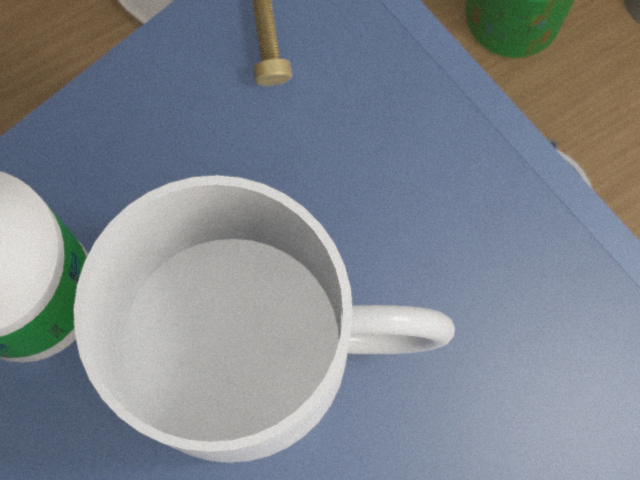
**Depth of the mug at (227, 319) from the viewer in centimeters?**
It's about 52.5 cm away.

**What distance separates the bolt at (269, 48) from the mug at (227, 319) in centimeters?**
approx 10.9 cm

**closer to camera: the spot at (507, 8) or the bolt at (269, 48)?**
Looks like the bolt at (269, 48).

